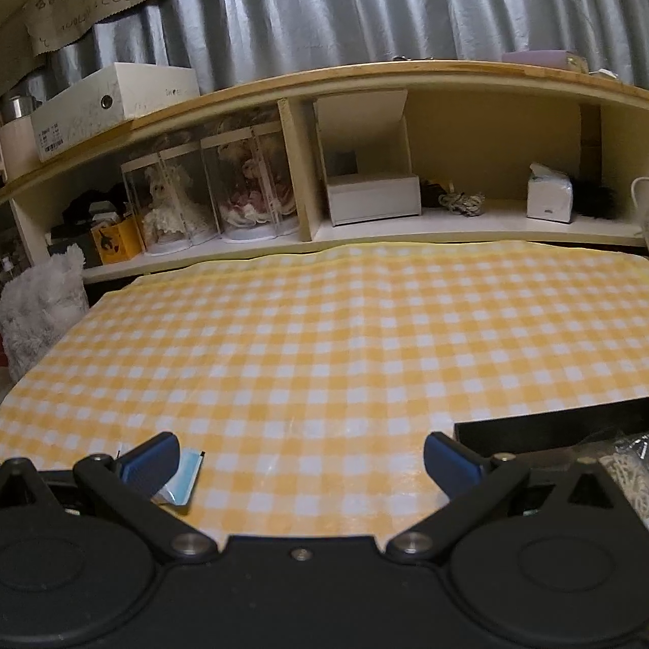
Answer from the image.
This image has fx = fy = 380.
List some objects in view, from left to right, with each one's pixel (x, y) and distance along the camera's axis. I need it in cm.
1. small white box: [118, 93], 48.9 cm
2. yellow box: [121, 242], 75.6 cm
3. clear display case: [167, 190], 69.9 cm
4. light blue packet: [177, 491], 29.3 cm
5. clear display case: [247, 169], 65.0 cm
6. small white box: [354, 198], 65.3 cm
7. small white box: [550, 194], 54.9 cm

